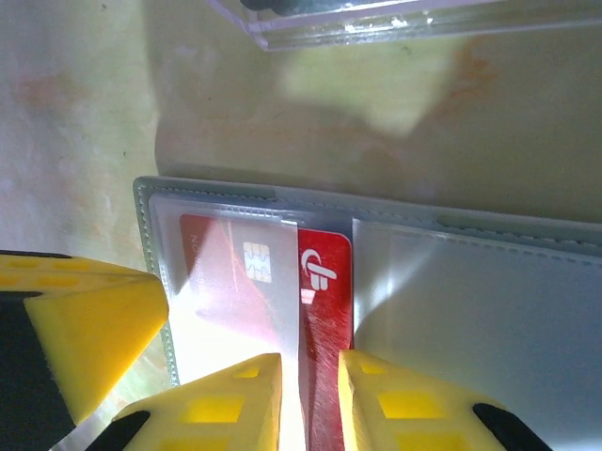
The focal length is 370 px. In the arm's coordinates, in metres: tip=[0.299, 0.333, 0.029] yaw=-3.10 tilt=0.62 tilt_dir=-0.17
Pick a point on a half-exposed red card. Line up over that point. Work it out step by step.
Half-exposed red card: at (324, 282)
Going straight down, the gripper lands at: (327, 352)
Offset right in the picture ~ 0.000 m
Offset up in the picture ~ 0.021 m
Picture right, in the arm's axes = (cos(yaw), sin(yaw)) = (cos(-3.10), sin(-3.10)) = (-0.999, -0.042)
Picture up, in the arm's axes = (-sin(yaw), cos(yaw)) = (0.042, -0.999)
Move = offset right * picture right + offset up * picture up = 0.000 * (-0.999, -0.042) + 0.021 * (0.042, -0.999) = (0.001, -0.021) m
Goal = tip + move = (0.299, 0.333) + (0.001, -0.021) = (0.300, 0.312) m
Length of the move = sqrt(0.001**2 + (-0.021)**2) = 0.021 m
Lined up before the move (within 0.02 m)? 0.021 >= 0.02, so no
